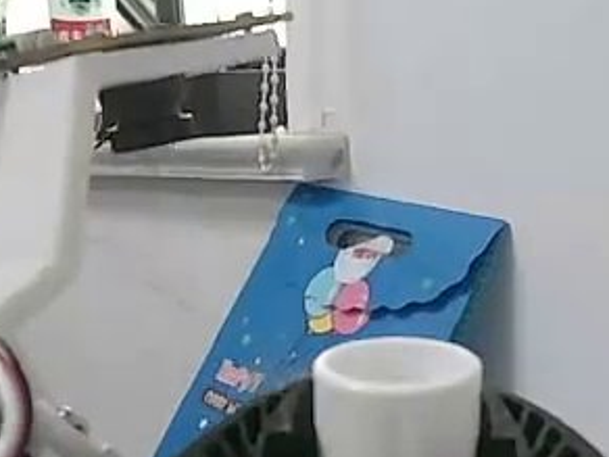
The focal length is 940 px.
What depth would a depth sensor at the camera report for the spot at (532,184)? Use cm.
54 cm.
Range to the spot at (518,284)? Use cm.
55 cm.
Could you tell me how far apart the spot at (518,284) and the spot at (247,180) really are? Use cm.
26 cm.
